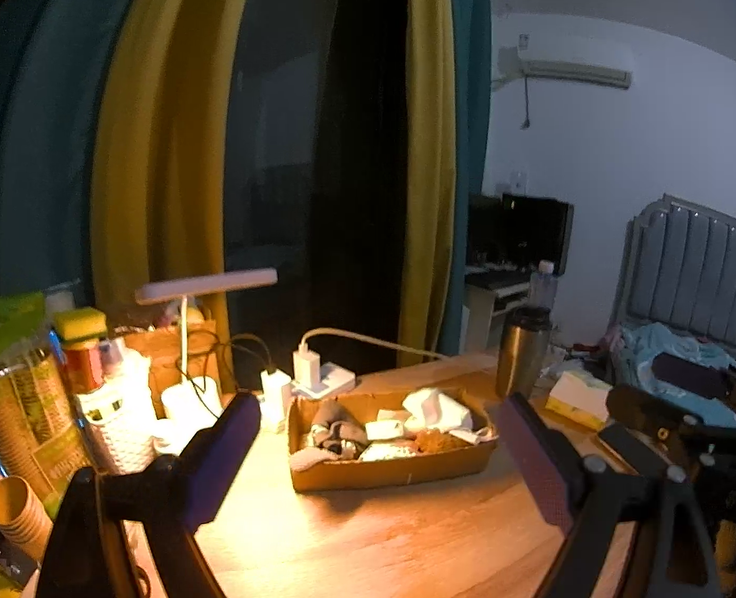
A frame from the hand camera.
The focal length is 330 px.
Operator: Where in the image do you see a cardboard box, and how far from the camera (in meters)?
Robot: [395, 472], 0.34 m
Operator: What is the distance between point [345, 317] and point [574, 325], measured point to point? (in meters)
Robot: approx. 1.65 m
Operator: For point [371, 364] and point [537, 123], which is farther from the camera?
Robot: point [537, 123]
